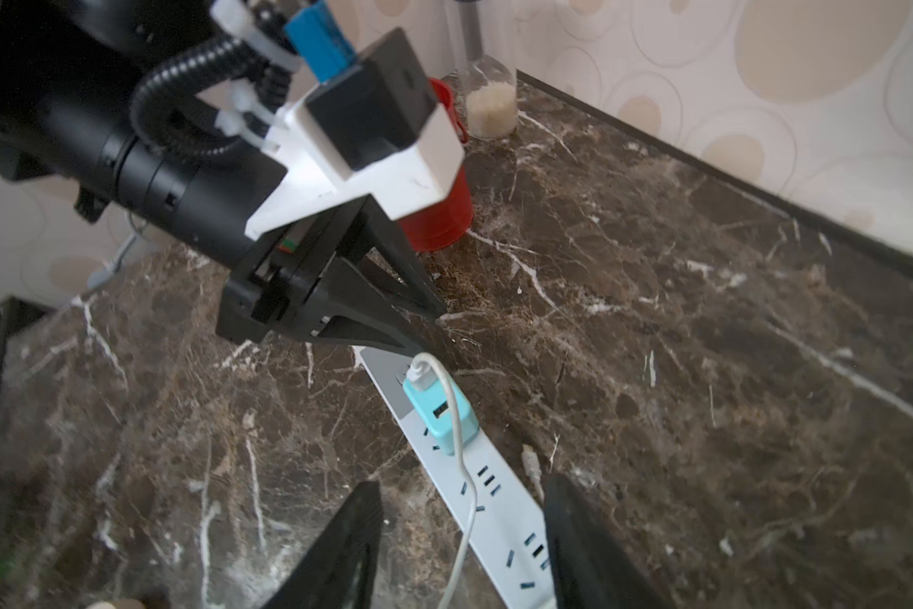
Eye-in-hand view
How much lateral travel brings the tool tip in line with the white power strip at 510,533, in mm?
Right: 26 millimeters
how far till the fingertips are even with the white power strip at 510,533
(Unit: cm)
Roughly 5.8 centimeters
